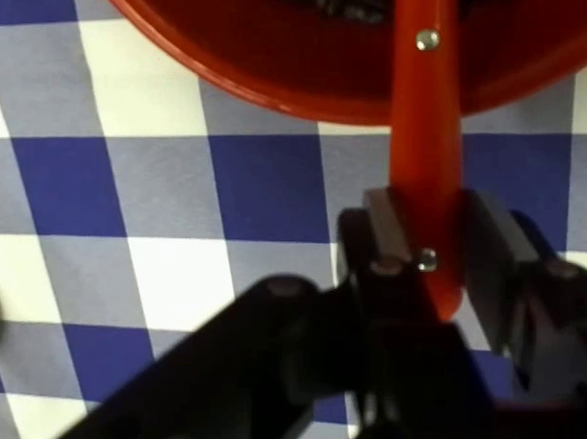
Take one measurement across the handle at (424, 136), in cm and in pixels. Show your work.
Physical size ≈ 1.5 cm
Edges: (391, 137), (460, 136)
Apparent size = √((460 − 391)² + (137 − 136)²) = 69 px
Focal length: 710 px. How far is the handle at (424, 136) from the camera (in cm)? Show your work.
Distance = focal length × physical size ÷ apparent size = 710 × 1.5 ÷ 69 = 15.4 cm
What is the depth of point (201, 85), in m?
0.242
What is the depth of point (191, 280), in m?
0.279
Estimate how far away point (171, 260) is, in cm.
27.7
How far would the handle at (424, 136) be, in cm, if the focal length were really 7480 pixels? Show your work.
Distance = focal length × physical size ÷ apparent size = 7480 × 1.5 ÷ 69 = 162.6 cm
